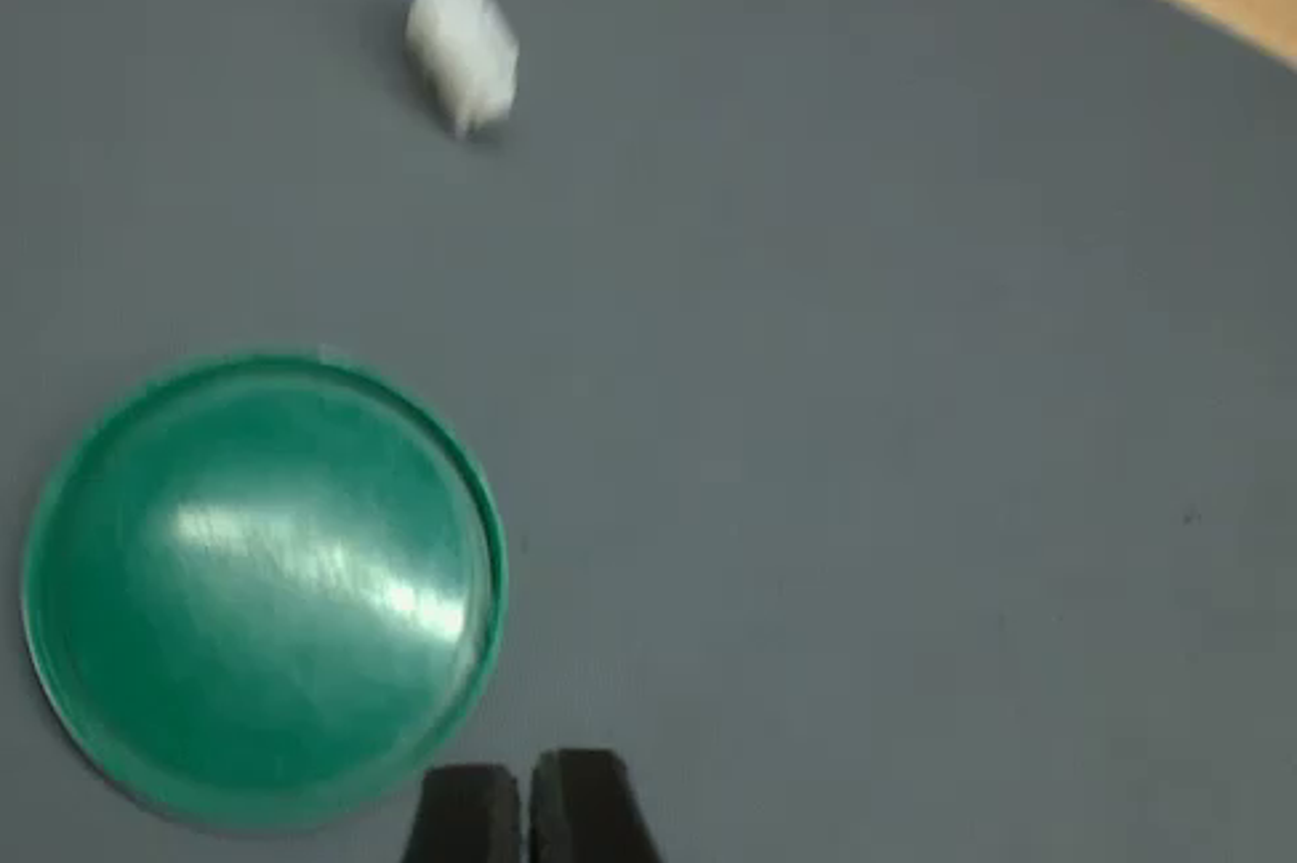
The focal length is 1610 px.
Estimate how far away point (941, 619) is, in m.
0.312
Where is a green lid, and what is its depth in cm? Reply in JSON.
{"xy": [264, 552], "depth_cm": 30.2}
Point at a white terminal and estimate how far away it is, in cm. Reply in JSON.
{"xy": [459, 33], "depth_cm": 32.2}
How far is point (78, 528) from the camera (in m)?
0.302
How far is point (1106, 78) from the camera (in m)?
0.346
